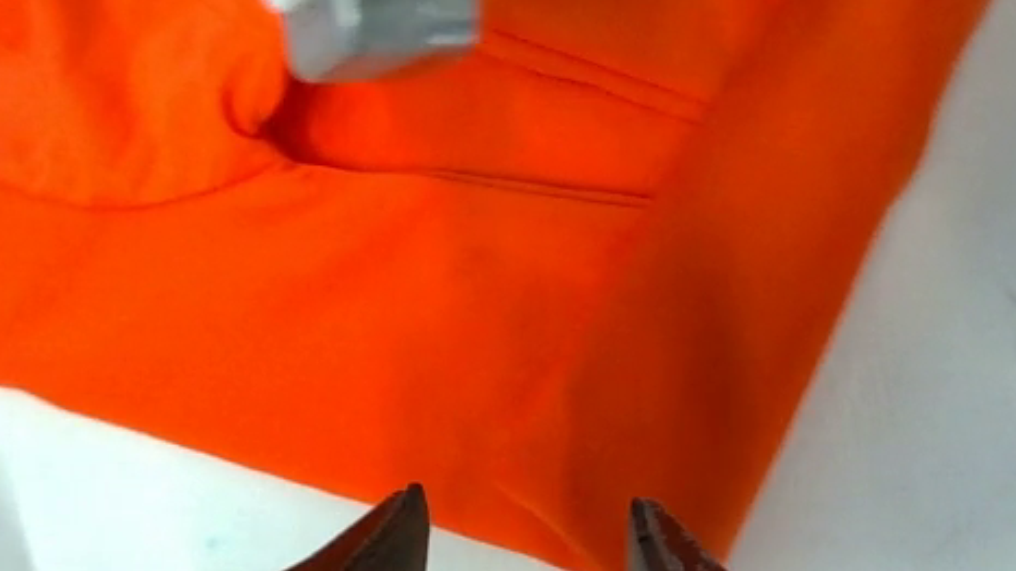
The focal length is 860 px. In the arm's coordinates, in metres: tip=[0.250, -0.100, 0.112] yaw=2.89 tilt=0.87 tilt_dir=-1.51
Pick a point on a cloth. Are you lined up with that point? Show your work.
Cloth: pixel (530, 277)
Going straight down, the gripper lands at: (653, 461)
Gap right in the image ≈ -0.042 m
Gap up in the image ≈ 0.052 m
Image right, in the arm's axes = (cos(yaw), sin(yaw)) = (cos(2.89), sin(2.89)) = (-0.969, 0.249)
Image up, in the arm's axes = (-sin(yaw), cos(yaw)) = (-0.249, -0.969)
Move = gap right * image right + gap up * image up = -0.042 * (-0.969, 0.249) + 0.052 * (-0.249, -0.969) = (0.028, -0.061) m
Goal = tip + move = (0.250, -0.100) + (0.028, -0.061) = (0.278, -0.161) m
Length of the move = sqrt(0.028^2 + (-0.061)^2) = 0.067 m
Lined up (within 0.02 m)? 0.067 >= 0.02, so no
